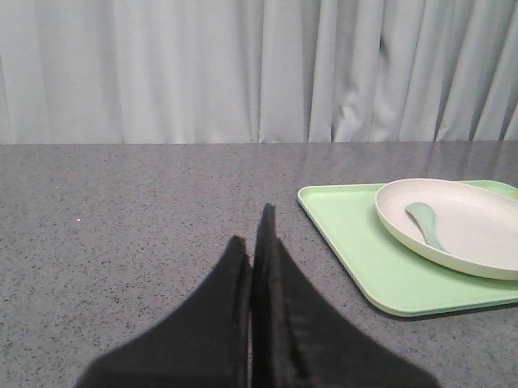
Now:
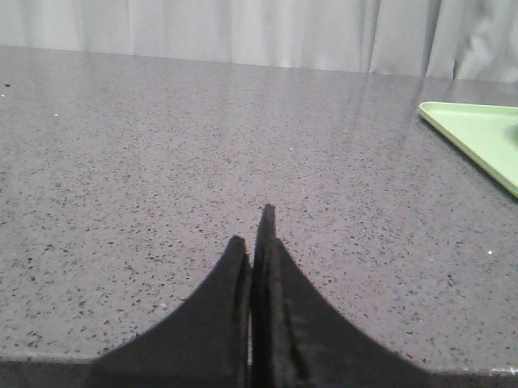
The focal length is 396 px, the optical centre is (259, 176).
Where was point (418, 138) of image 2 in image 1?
[294, 233]
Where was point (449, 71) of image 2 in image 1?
[328, 136]
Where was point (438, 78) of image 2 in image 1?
[319, 143]
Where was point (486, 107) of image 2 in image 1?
[353, 186]
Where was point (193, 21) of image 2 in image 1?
[80, 106]
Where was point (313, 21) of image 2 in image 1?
[202, 100]
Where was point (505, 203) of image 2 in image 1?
[358, 309]
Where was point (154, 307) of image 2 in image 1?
out of view
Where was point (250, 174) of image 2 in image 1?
[135, 313]
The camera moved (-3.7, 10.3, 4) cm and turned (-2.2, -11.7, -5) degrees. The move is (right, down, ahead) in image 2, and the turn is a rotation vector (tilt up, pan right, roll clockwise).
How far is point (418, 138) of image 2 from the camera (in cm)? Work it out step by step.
Same point in image 1: (294, 233)
Lens distortion: small
With the camera's turn undone = (294, 233) rotated by (2.2, 11.7, 5) degrees = (373, 226)
Shift in y = 226 − 138 = 88 px
Pixels from centre = 226 − 176 = 50 px
Depth = (focal length × move down − pixels from centre × move ahead) / shift = (396 × 10.3 − 50 × 4) / 88 = (4078.8 − 200) / 88 = 3878.8 / 88 = 44.1 cm
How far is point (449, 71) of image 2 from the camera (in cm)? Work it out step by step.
Same point in image 1: (328, 136)
Lens distortion: small
With the camera's turn undone = (328, 136) rotated by (2.2, 11.7, 5) degrees = (420, 128)
Shift in y = 128 − 71 = 57 px
Pixels from centre = 128 − 176 = -48 px
Depth = (focal length × move down − pixels from centre × move ahead) / shift = (396 × 10.3 − (-48) × 4) / 57 = (4078.8 − (-192)) / 57 = 4270.8 / 57 = 74.9 cm
